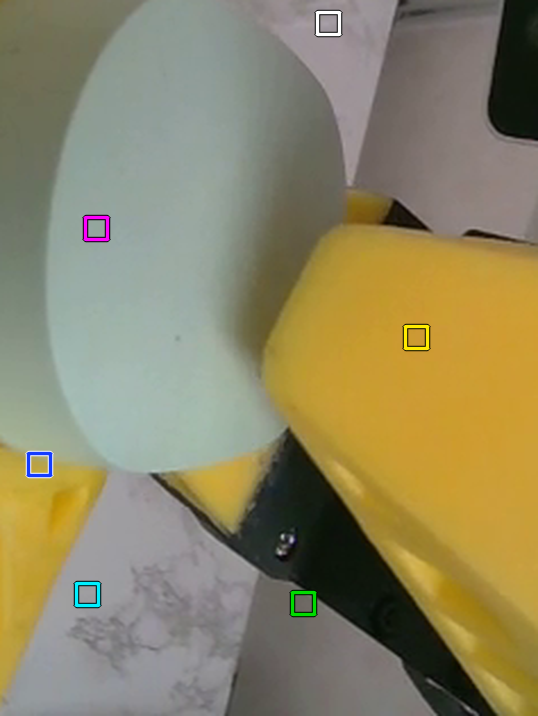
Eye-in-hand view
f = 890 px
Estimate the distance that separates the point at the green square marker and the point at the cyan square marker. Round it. Roughly 10in in a straight line.
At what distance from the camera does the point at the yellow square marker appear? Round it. Depth: 3in.
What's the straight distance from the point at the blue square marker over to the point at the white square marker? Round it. Around 28in, point to point.
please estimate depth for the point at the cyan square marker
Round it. Somewhere near 22in.
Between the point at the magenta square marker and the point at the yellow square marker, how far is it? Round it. That's roughly 1in.
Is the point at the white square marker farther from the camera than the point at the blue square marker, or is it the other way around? It would be the point at the white square marker.
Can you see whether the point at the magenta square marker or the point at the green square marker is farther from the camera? It's the point at the green square marker.
